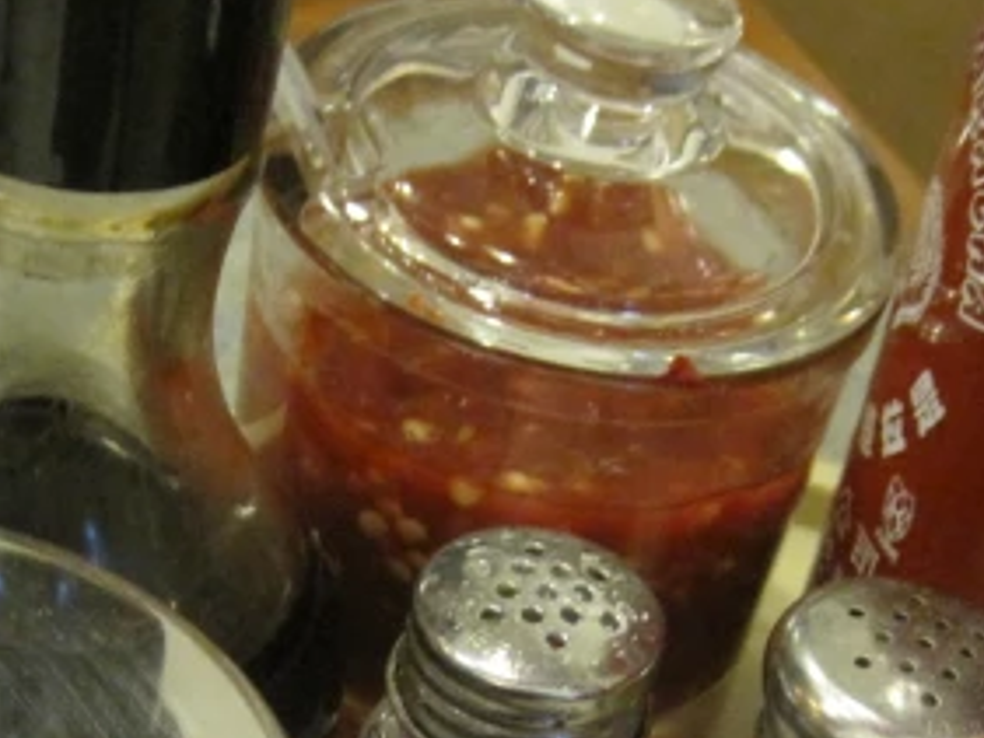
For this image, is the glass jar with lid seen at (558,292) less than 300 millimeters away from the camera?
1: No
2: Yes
1
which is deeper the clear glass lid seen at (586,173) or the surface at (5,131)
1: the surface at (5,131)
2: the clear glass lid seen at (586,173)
2
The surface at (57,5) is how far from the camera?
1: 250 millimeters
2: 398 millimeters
2
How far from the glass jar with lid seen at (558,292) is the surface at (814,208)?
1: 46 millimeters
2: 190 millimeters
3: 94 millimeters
1
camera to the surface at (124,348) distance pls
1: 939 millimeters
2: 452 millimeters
2
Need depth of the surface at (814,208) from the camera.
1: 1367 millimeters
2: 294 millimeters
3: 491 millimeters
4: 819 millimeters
3
